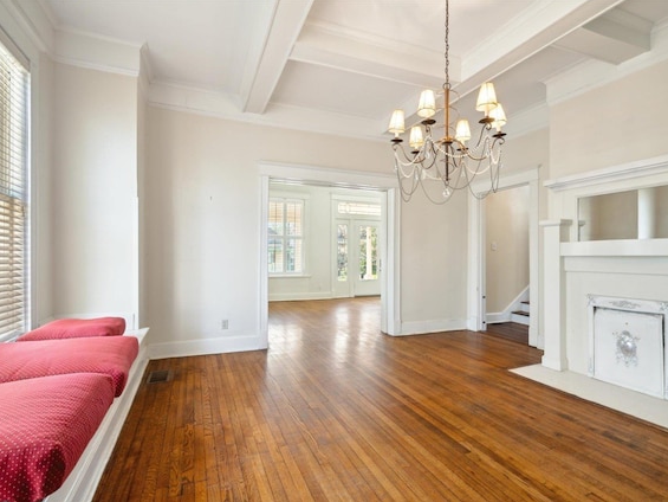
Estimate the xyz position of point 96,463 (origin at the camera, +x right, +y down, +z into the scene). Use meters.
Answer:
(-1.25, 1.12, 1.79)

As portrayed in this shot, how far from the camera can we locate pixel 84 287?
9.77 ft

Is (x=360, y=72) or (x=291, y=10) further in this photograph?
(x=360, y=72)

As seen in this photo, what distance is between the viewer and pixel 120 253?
3.11 m

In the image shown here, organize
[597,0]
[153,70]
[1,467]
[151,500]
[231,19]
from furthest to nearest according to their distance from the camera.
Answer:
[153,70] → [231,19] → [597,0] → [151,500] → [1,467]

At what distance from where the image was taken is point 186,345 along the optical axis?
392 centimetres

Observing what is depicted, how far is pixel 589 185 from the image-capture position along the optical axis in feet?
10.5

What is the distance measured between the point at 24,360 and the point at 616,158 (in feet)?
14.6

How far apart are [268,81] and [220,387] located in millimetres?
2961

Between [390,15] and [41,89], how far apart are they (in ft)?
9.31

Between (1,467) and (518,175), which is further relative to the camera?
(518,175)

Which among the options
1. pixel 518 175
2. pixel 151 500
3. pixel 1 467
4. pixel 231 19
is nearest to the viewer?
pixel 1 467

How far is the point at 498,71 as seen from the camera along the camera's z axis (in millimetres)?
3111

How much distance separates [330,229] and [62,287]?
6.52m

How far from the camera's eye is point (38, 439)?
96 centimetres

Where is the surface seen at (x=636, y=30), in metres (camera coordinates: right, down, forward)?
(2.46, -1.79, 2.69)

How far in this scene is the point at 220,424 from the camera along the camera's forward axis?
2388 mm

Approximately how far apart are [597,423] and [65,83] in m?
5.05

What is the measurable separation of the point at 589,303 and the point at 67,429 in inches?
156

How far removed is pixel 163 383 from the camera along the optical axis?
313 centimetres

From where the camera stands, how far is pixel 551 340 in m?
3.48

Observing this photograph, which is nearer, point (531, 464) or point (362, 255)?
point (531, 464)

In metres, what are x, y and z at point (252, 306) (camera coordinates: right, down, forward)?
(-1.02, 0.69, 4.22)
